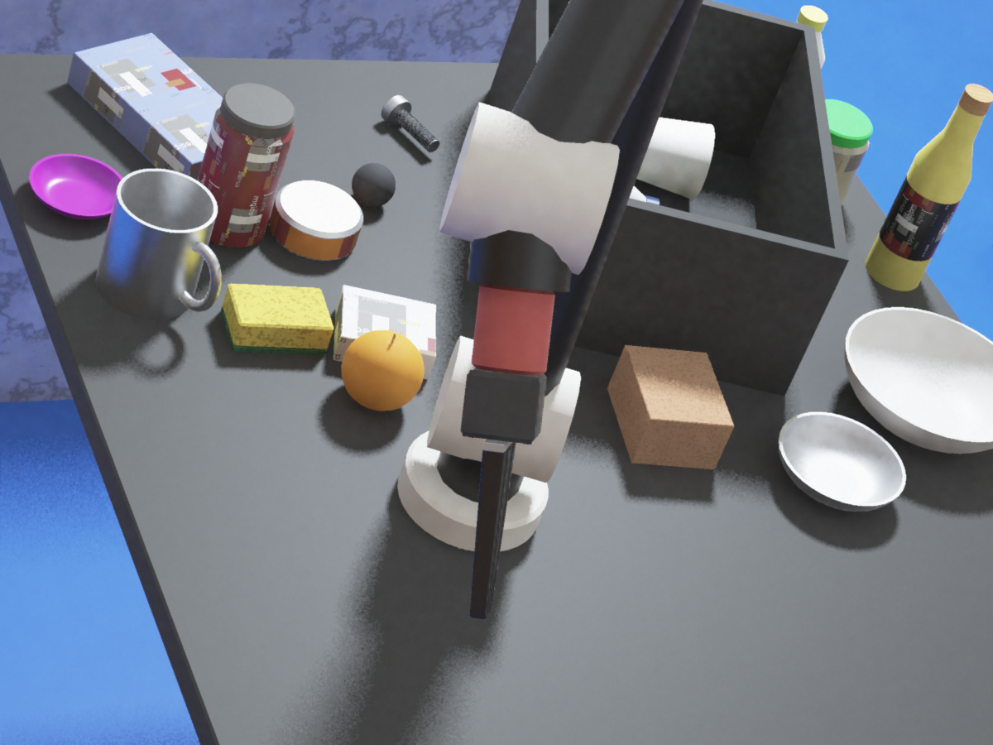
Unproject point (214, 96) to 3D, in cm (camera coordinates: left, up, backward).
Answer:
(27.4, 26.8, -254.2)

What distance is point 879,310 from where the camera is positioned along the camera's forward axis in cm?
256.1

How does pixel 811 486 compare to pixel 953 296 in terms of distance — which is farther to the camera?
pixel 953 296

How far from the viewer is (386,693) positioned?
2.061 m

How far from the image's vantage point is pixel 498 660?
2.123 metres

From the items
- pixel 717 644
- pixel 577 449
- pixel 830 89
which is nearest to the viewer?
pixel 717 644

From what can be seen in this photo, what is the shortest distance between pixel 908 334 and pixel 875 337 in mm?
40

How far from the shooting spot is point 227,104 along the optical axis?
2.350m

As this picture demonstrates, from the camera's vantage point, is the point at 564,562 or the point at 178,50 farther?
the point at 178,50

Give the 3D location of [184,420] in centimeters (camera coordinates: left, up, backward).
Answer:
(26.6, -4.1, -223.4)

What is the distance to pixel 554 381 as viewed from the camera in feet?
7.044

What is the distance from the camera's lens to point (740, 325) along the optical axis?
2449 millimetres

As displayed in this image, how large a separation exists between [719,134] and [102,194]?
70.2cm

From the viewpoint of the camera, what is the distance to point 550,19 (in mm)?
2691

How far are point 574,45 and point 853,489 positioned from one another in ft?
2.314

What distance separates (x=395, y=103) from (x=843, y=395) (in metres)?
0.538

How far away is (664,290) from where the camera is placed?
7.953 ft
